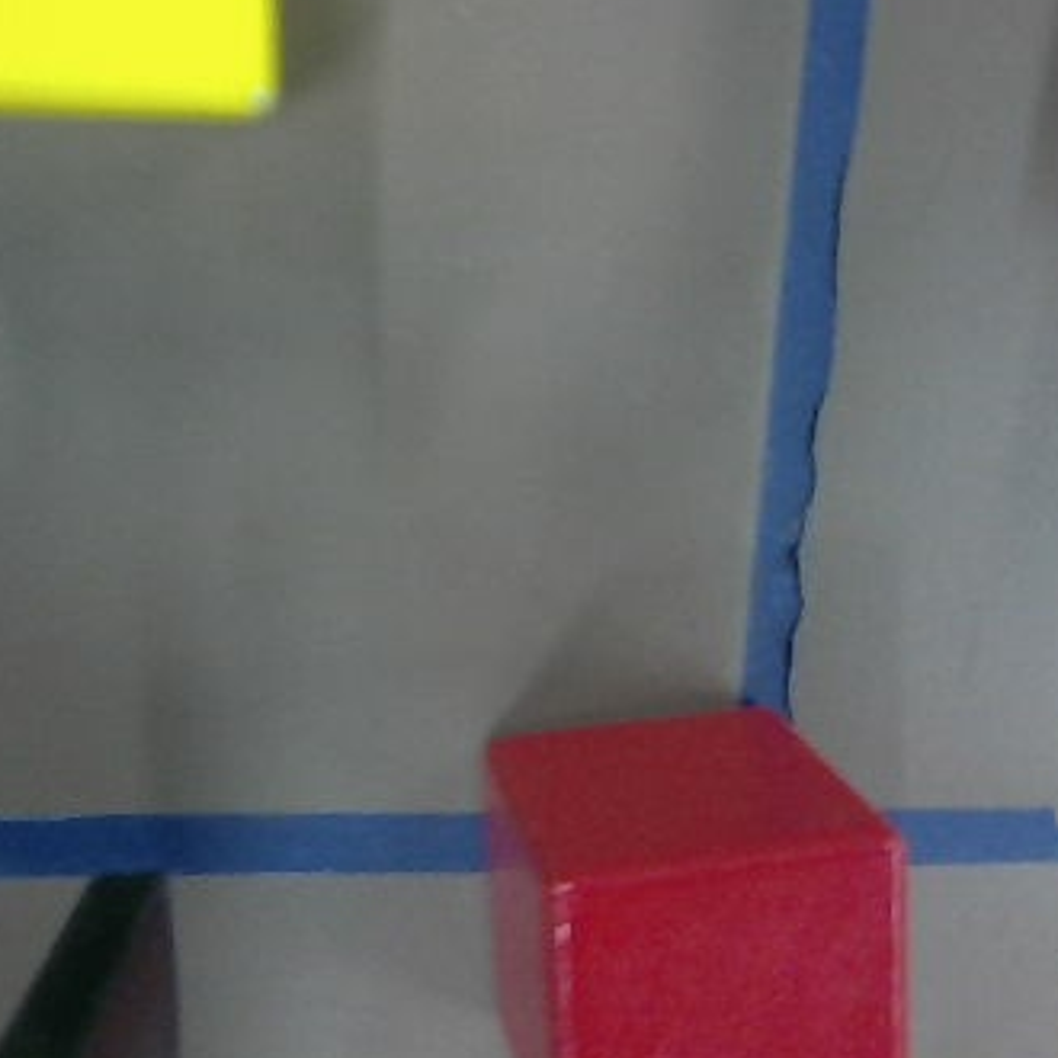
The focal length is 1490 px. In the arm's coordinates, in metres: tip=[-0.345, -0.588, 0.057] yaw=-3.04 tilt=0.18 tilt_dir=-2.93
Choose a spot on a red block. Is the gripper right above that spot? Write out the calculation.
Red block: pixel (694, 886)
Spot straight below the gripper: (496, 691)
Offset right in the image ≈ 0.017 m
Offset up in the image ≈ -0.012 m
Image right, in the arm's axes = (cos(yaw), sin(yaw)) = (cos(-3.04), sin(-3.04)) = (-0.995, -0.101)
Image up, in the arm's axes = (-sin(yaw), cos(yaw)) = (0.101, -0.995)
Move = offset right × image right + offset up × image up = 0.017 × (-0.995, -0.101) + (-0.012) × (0.101, -0.995) = (-0.018, 0.010) m
Goal = tip + move = (-0.345, -0.588) + (-0.018, 0.010) = (-0.363, -0.578) m
Length of the move = √((-0.018)² + 0.010²) = 0.021 m
Lined up (within 0.02 m)? 0.021 ≥ 0.02, so no
